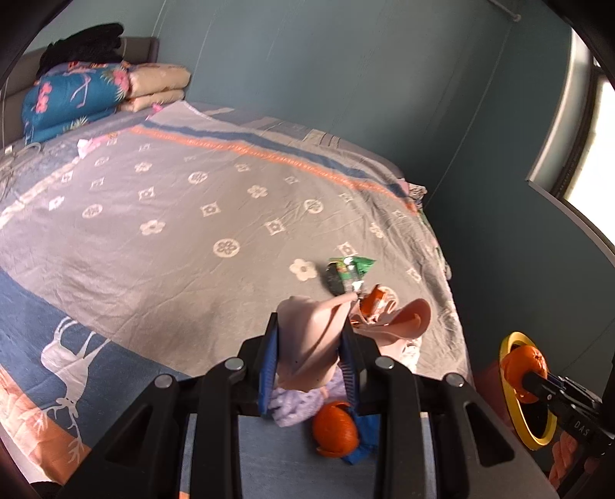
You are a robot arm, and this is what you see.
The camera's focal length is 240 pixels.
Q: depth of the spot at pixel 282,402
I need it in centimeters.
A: 19.2 cm or so.
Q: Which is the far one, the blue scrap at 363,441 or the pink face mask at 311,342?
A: Looks like the blue scrap.
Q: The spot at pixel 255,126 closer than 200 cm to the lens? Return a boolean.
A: True
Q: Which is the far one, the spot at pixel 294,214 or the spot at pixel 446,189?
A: The spot at pixel 446,189 is further away.
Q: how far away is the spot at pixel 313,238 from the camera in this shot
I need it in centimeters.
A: Approximately 46.6 cm.
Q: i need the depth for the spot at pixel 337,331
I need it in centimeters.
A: Somewhere near 10.7 cm.
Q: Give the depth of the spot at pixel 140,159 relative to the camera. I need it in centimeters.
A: The depth is 47.0 cm.
